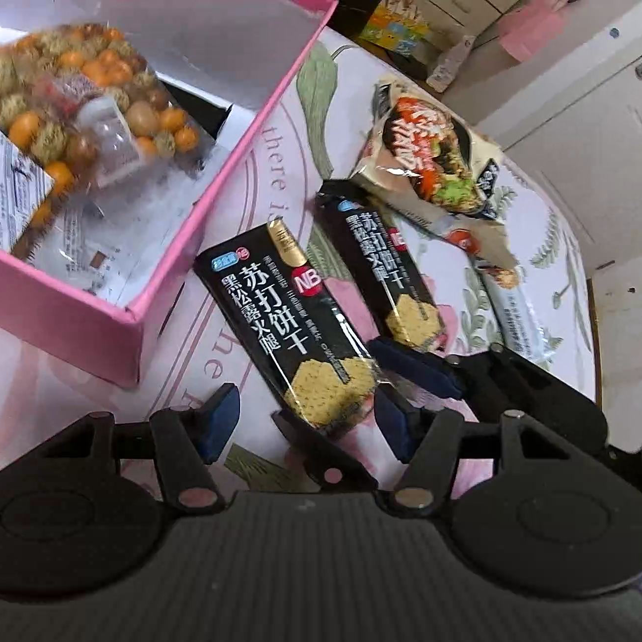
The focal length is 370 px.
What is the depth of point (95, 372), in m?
0.13
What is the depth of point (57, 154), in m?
0.11
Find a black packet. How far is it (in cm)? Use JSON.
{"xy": [272, 297], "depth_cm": 17.7}
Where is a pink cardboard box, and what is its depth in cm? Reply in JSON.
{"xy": [239, 52], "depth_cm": 19.0}
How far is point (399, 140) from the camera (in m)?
0.24
